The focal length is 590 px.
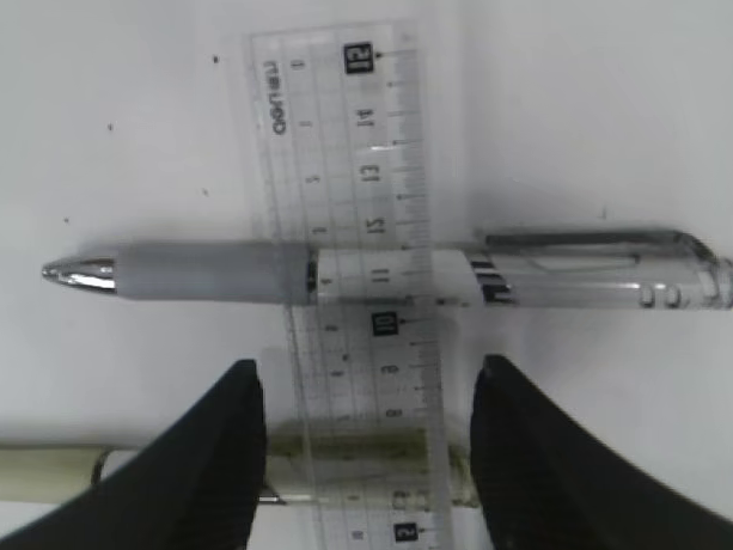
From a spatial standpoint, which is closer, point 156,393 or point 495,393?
point 495,393

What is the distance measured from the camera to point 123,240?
12.4 centimetres

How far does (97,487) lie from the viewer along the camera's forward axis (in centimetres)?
7.6

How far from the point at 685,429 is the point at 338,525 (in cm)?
8.1

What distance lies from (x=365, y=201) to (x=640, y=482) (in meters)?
0.065

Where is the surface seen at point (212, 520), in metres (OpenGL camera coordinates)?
(-0.022, -0.035, -0.087)

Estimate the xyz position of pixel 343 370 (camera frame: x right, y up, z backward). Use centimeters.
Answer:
(-0.5, -2.0, -12.4)

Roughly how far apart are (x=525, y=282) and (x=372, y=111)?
4.5 cm

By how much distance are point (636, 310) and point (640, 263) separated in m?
0.015

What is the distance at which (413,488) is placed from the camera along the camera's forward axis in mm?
131

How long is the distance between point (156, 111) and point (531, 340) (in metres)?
0.092

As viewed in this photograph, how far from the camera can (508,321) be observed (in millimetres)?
128

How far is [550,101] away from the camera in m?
0.114

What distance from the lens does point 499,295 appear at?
0.118 meters

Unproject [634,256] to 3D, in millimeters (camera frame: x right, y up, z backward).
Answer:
(53, 4, -117)

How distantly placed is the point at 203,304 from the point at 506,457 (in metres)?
0.070

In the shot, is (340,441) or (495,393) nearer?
(495,393)

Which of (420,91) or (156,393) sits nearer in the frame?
(420,91)

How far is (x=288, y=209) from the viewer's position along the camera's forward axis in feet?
0.379

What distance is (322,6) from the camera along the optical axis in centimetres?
10.9

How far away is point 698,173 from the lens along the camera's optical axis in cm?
11.7
